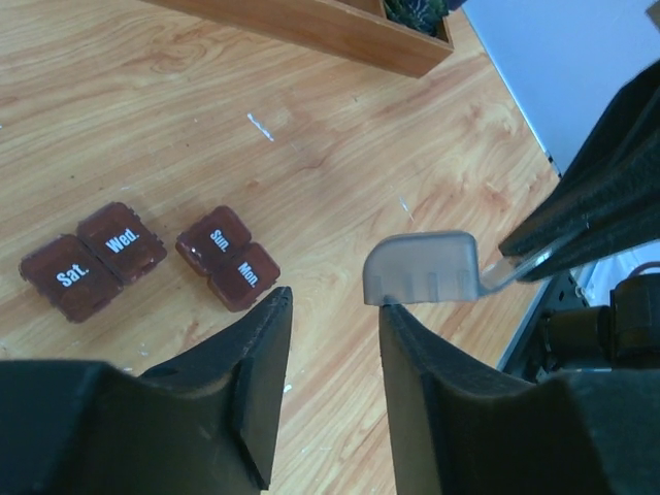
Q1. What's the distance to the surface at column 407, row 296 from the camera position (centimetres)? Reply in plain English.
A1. It's 13.2 cm away.

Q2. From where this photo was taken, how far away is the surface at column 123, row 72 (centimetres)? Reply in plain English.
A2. The depth is 25.2 cm.

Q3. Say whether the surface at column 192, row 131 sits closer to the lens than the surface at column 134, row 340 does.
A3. no

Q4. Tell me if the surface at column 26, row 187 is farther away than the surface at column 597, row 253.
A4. yes

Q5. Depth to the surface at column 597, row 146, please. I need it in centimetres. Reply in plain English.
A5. That's 13.8 cm.

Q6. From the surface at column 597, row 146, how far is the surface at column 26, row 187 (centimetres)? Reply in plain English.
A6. Around 26.4 cm, point to point.

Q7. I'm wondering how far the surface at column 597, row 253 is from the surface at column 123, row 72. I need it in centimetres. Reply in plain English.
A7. 27.6 cm

